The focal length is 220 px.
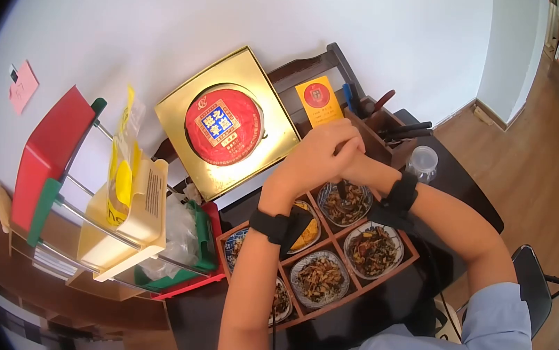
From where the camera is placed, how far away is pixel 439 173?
1.154 metres

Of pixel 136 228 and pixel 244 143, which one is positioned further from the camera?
pixel 244 143

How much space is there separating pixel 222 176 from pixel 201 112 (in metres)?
0.163

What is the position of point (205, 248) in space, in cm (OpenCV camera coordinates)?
(-16.5, 15.8, 43.1)

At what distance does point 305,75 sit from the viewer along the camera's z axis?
50.9 centimetres

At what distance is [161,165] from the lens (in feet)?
1.282

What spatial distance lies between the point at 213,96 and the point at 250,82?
0.301 feet

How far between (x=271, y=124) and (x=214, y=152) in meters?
0.148

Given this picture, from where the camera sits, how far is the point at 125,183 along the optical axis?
23.8 cm

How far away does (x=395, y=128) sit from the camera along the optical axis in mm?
386

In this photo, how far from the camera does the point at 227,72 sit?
0.461m

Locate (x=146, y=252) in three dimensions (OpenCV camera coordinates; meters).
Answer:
(-0.213, 0.121, 0.277)

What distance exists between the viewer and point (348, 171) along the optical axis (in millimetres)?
245

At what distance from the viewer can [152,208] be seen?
302 millimetres

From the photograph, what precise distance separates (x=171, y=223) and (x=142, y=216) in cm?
15.0

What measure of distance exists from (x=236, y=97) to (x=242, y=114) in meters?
0.042

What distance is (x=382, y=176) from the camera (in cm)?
25.5

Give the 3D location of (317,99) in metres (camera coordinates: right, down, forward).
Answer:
(0.093, -0.191, 0.513)

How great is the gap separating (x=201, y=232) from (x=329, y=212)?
0.870 feet
